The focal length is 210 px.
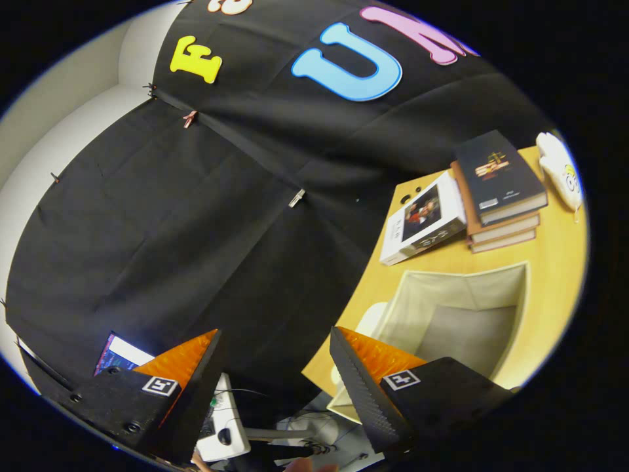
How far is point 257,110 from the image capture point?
2.532ft

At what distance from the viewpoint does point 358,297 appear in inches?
23.65

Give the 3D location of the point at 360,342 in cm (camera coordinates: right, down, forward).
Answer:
(3.1, 7.4, 11.6)

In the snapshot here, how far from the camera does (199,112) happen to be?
857 mm

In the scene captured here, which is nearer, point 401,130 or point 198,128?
point 401,130

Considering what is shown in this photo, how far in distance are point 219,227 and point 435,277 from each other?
838 mm

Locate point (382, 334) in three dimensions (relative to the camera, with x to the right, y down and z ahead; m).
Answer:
(0.102, 0.156, 0.267)

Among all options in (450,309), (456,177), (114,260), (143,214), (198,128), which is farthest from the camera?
(198,128)

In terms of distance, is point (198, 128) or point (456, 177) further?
point (198, 128)

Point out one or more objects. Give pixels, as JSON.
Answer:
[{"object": "pale fabric box", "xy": [462, 314]}, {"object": "wooden table", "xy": [548, 262]}]

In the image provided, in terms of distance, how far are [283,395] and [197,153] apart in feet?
4.883

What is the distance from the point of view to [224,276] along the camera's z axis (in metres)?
0.825

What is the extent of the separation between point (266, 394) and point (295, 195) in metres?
1.191

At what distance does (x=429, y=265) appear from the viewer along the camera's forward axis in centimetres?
47.3

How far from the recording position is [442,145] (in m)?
0.581

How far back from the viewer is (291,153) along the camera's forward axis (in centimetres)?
93.5

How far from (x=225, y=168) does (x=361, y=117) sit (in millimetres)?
676

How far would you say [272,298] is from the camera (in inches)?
35.53
